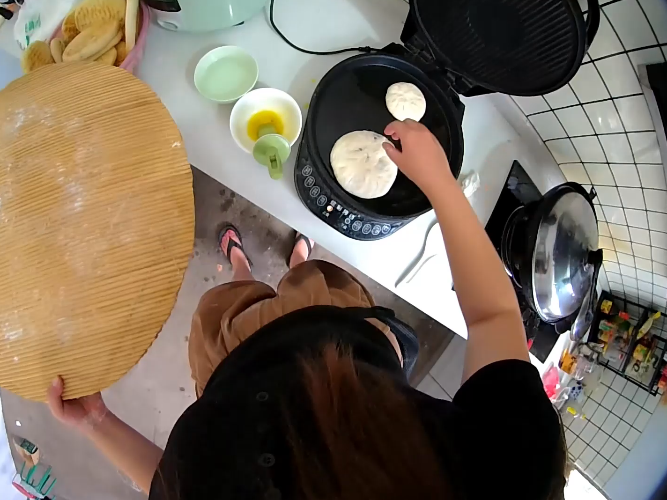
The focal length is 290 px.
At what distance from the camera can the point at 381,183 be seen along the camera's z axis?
0.527 metres

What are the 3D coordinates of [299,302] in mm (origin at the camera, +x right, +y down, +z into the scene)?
(-49, 78, 427)

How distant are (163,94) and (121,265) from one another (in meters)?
0.389

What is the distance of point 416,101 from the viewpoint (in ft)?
1.692

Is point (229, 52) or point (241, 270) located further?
point (241, 270)

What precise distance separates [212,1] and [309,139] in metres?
0.406

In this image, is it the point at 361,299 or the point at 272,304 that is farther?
the point at 361,299

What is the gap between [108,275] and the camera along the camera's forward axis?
0.257 meters

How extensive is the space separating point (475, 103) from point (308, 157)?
0.456 metres

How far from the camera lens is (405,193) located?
545 mm

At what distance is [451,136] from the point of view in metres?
0.551

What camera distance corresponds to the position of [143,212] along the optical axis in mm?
286

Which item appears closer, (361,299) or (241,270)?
(361,299)

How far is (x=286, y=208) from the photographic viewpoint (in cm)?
56.0

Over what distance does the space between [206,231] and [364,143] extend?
93.5 cm

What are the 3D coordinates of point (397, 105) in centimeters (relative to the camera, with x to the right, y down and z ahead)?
(13.4, -28.1, 50.8)

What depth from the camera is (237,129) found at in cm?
46.0

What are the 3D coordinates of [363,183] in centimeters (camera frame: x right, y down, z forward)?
(5.6, -12.2, 52.2)

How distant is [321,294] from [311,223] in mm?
185

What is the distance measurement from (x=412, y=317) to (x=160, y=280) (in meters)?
1.310

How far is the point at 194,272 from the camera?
1187 millimetres
